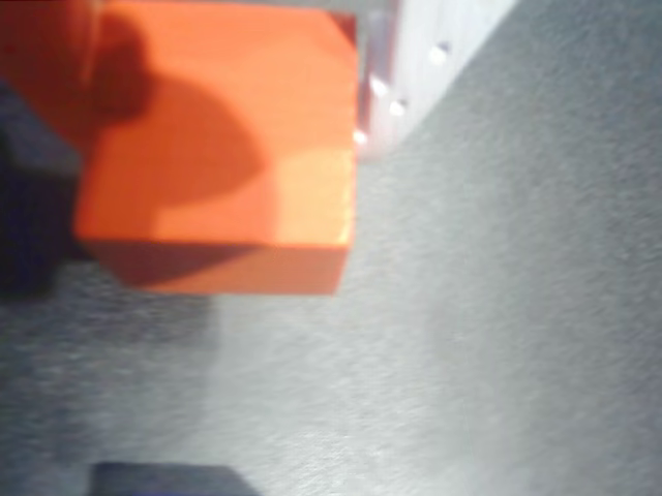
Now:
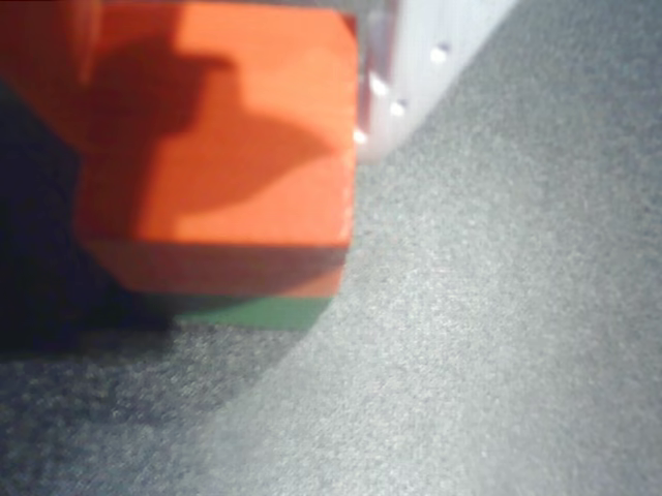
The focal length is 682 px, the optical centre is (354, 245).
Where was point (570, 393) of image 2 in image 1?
[490, 226]
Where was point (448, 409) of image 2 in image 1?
[398, 245]
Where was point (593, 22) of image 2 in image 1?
out of view
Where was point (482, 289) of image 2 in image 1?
[416, 154]
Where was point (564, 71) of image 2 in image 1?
out of view
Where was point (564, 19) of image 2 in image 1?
out of view
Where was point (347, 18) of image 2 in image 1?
moved
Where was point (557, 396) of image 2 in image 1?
[480, 229]
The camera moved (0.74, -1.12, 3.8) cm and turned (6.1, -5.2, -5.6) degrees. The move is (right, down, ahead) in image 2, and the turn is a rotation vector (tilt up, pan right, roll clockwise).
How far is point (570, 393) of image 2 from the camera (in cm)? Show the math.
Match in image 1: (490, 226)
Lens distortion: small
With the camera's turn undone = (490, 226) rotated by (-6.1, 5.2, 5.6) degrees = (554, 316)
Shift in y = 316 − 393 = -77 px
Pixels from centre = 316 − 245 = 71 px
Depth = (focal length × move down − pixels from centre × move ahead) / shift = (682 × (-1.12) − 71 × 3.8) / (-77) = (-763.84 − 269.8) / (-77) = -1033.64 / (-77) = 13.4 cm
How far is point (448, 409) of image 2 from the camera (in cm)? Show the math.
Match in image 1: (398, 245)
Lens distortion: small
With the camera's turn undone = (398, 245) rotated by (-6.1, 5.2, 5.6) degrees = (457, 326)
Shift in y = 326 − 409 = -83 px
Pixels from centre = 326 − 245 = 81 px
Depth = (focal length × move down − pixels from centre × move ahead) / shift = (682 × (-1.12) − 81 × 3.8) / (-83) = (-763.84 − 307.8) / (-83) = -1071.64 / (-83) = 12.9 cm
